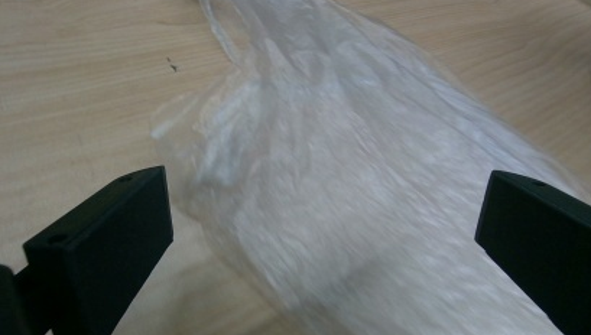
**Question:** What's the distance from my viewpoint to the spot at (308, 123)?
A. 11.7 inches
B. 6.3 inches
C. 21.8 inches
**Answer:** B. 6.3 inches

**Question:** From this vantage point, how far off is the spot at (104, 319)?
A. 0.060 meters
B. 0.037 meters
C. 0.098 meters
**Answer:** A. 0.060 meters

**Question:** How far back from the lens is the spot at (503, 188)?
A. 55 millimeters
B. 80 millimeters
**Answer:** B. 80 millimeters

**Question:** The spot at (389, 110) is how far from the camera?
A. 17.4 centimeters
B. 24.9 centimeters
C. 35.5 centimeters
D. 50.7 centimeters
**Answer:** A. 17.4 centimeters

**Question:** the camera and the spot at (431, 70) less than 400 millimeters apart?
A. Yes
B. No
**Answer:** A. Yes

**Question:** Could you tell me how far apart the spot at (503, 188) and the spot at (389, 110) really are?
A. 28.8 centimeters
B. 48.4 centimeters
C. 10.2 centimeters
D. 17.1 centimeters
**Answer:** C. 10.2 centimeters

